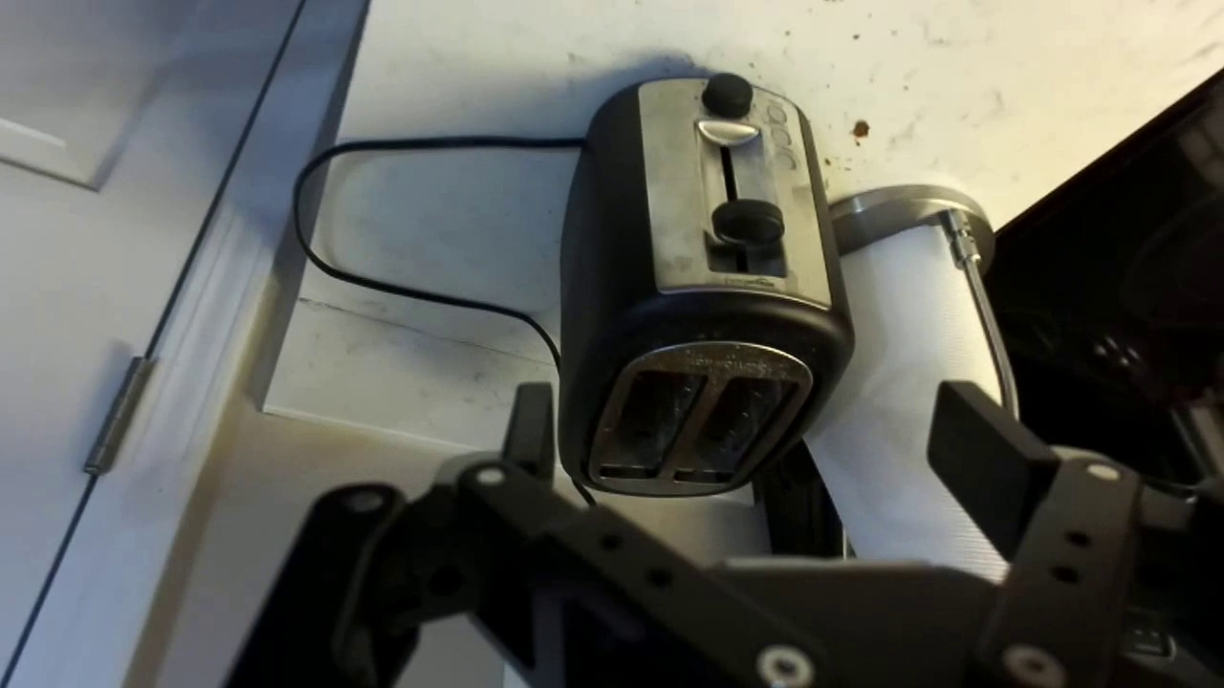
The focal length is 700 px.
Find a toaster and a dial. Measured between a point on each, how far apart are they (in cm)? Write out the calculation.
Toaster: at (707, 320), depth ≈ 33.5 cm
Dial: at (728, 95), depth ≈ 38.5 cm
Gap across the image ≈ 12.7 cm
Depth gap = 38.5 - 33.5 = 5.0 cm
Straight-line distance = √(gap across the image² + depth gap²) = √(12.7² + 5.0²) = 13.6 cm
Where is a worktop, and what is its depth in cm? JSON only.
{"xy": [478, 75], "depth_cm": 43.1}
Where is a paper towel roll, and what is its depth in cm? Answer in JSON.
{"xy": [908, 382], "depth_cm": 46.9}
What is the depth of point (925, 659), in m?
0.077
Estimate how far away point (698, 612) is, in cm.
7.5
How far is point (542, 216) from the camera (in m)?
0.525
